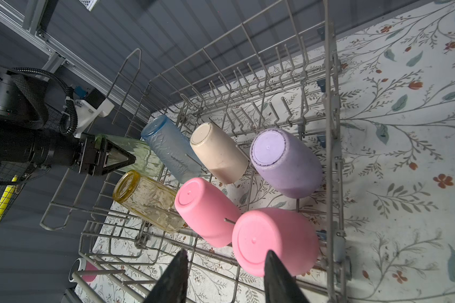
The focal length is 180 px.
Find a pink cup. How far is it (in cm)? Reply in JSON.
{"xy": [275, 229], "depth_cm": 17.5}
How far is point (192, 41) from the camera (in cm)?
54.7
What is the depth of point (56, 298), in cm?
63.7
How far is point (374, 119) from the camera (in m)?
0.299
